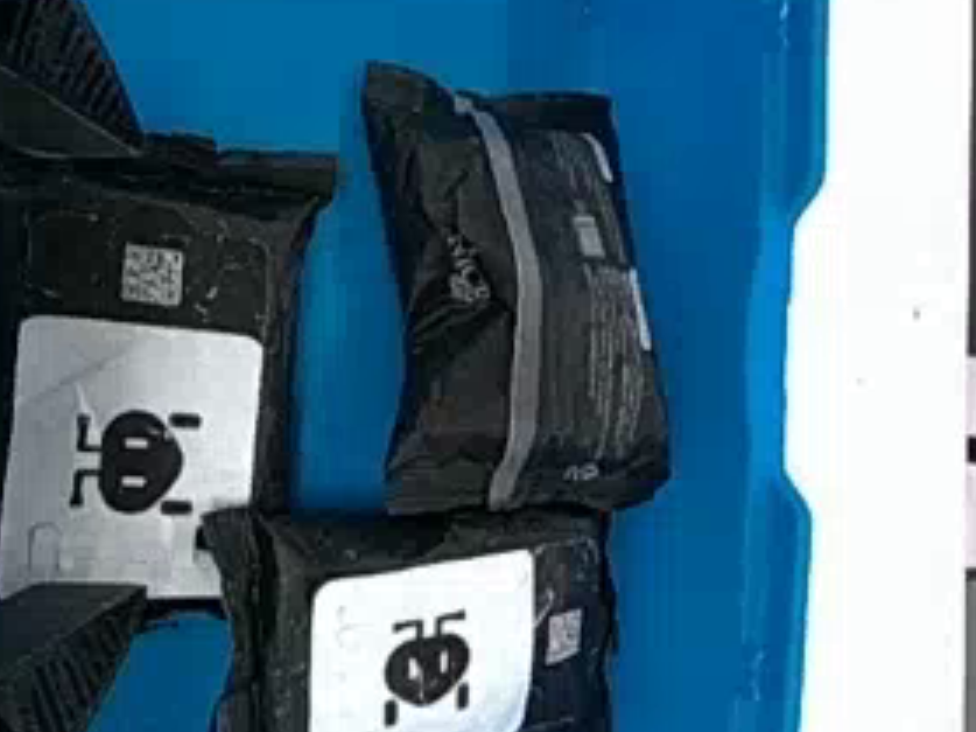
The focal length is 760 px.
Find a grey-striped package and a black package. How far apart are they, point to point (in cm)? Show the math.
Grey-striped package: at (578, 299), depth ≈ 21.6 cm
Black package: at (281, 299), depth ≈ 19.9 cm
Difference in the image plane ≈ 8.2 cm
Depth difference = 21.6 - 19.9 = 1.7 cm
Distance = sqrt(difference in the image plane^2 + depth difference^2) = sqrt(8.2^2 + 1.7^2) = 8.4 cm
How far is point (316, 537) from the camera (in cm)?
19.1
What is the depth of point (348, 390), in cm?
23.8
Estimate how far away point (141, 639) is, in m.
0.211
